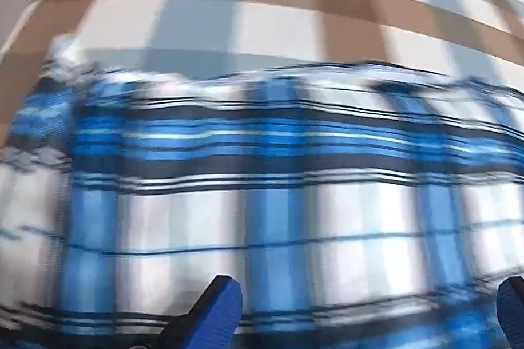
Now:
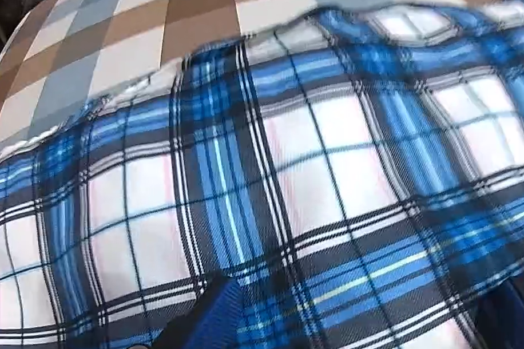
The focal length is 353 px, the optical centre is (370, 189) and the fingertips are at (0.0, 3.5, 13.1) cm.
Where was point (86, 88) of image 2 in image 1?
[223, 40]
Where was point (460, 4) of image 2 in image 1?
out of view
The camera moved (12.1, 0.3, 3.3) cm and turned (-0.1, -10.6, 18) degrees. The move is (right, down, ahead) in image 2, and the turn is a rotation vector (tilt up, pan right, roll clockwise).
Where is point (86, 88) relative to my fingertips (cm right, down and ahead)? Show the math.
Same point in image 1: (223, 40)
Lens distortion: too large to triangulate
Depth ≈ 18.3 cm
Right of the camera ≈ -20.3 cm
Down from the camera ≈ -7.2 cm
Offset = (right, down, depth) − fingertips = (-20.3, -7.2, 18.3) − (0.0, 3.5, 13.1) = (-20.3, -10.7, 5.2) cm
Between the fingers? no
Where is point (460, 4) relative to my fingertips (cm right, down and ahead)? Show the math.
Same point in image 1: out of view, so can't triangulate
Depth ≈ 24.8 cm
Right of the camera ≈ 7.2 cm
Down from the camera ≈ -14.8 cm
Offset = (right, down, depth) − fingertips = (7.2, -14.8, 24.8) − (0.0, 3.5, 13.1) = (7.2, -18.3, 11.7) cm
Between the fingers? no
